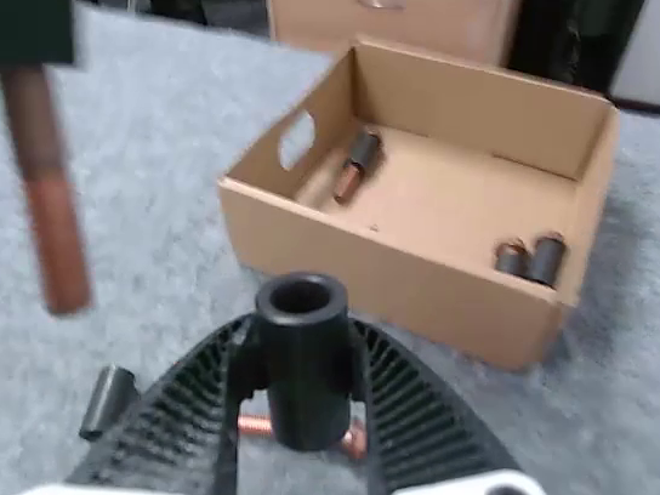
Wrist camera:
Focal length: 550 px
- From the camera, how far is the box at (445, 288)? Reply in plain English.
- The depth of the box at (445, 288) is 0.28 m.
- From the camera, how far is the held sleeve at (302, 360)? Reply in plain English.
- The depth of the held sleeve at (302, 360) is 0.12 m.
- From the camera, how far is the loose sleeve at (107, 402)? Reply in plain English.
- The depth of the loose sleeve at (107, 402) is 0.27 m.
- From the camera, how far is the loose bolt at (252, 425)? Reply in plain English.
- The depth of the loose bolt at (252, 425) is 0.27 m.
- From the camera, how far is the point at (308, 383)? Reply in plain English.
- The depth of the point at (308, 383) is 0.12 m.
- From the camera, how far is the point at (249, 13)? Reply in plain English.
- The depth of the point at (249, 13) is 1.83 m.
